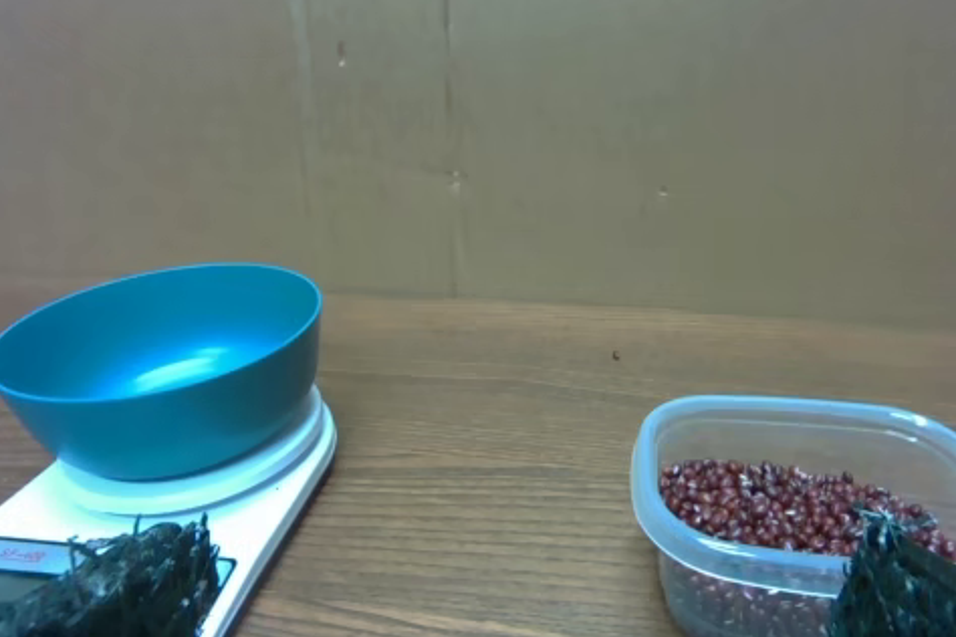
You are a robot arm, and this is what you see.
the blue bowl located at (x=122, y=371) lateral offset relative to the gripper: left: 261 millimeters
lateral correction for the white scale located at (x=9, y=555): left
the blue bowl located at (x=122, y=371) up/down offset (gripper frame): down: 127 millimeters
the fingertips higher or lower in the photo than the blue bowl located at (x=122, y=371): lower
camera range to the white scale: 312 millimeters
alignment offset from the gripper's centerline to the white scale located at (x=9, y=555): left: 255 millimeters, down: 162 millimeters
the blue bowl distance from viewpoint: 407 millimeters
